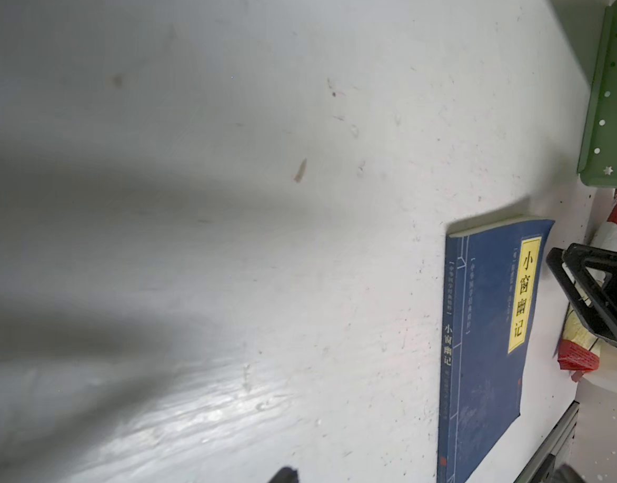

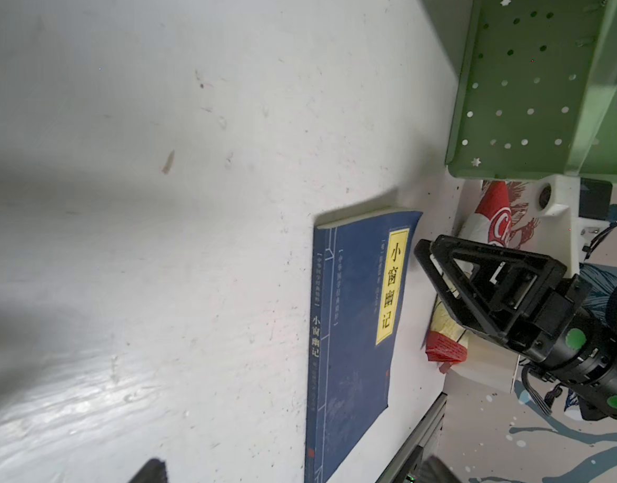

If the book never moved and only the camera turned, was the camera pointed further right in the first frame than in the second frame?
no
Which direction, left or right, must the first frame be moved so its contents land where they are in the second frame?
left
